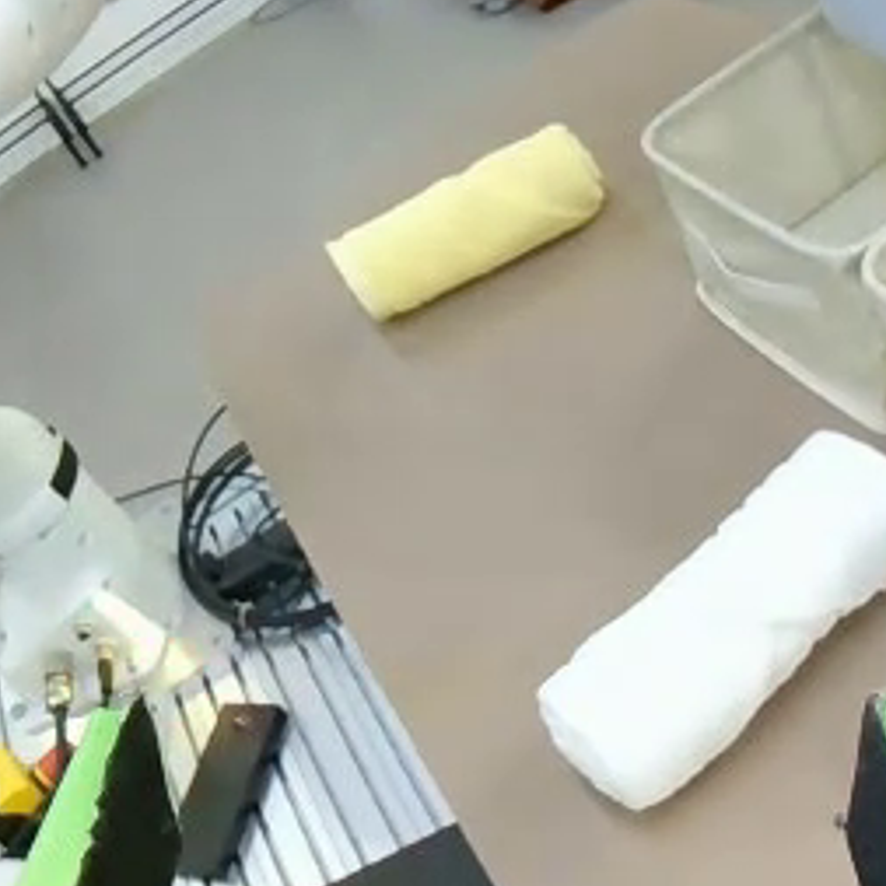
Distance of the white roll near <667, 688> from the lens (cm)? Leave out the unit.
59.4

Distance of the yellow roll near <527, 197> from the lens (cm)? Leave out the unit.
96.8

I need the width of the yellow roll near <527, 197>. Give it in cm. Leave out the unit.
7.7

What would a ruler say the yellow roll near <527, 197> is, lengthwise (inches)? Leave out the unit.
8.3

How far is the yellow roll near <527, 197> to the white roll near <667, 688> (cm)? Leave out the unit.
47.6

